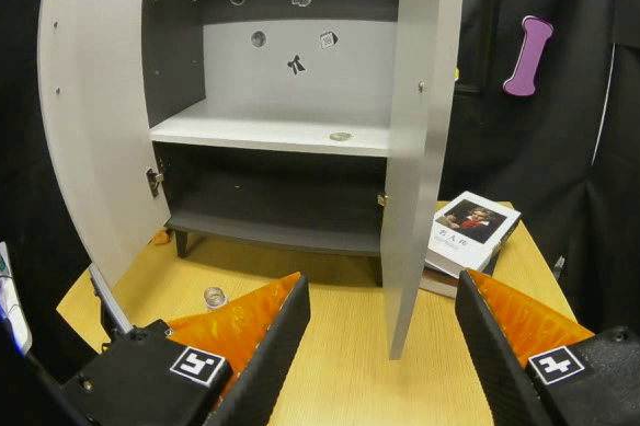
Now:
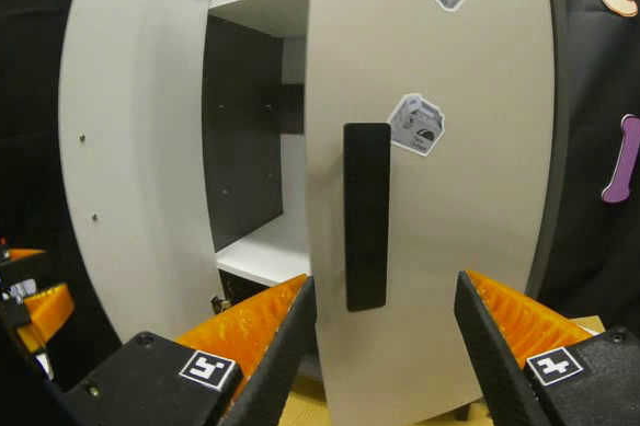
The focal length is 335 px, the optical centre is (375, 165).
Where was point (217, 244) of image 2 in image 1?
[151, 121]
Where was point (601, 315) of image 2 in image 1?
[517, 206]
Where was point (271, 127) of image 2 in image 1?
[196, 19]
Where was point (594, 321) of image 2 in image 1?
[509, 208]
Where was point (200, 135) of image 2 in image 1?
[139, 24]
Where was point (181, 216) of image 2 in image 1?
[121, 92]
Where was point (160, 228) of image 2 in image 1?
[104, 102]
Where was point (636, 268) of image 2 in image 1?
[547, 162]
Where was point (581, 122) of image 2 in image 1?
[482, 18]
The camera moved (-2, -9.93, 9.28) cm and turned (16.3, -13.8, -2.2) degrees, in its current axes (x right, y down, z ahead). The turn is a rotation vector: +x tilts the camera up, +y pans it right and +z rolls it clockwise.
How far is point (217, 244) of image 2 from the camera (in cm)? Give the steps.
Match in image 1: (151, 121)
Lens distortion: too large to triangulate
Depth ≈ 48.3 cm
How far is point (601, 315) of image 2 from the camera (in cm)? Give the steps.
Match in image 1: (517, 206)
Lens distortion: too large to triangulate
Depth ≈ 83.7 cm
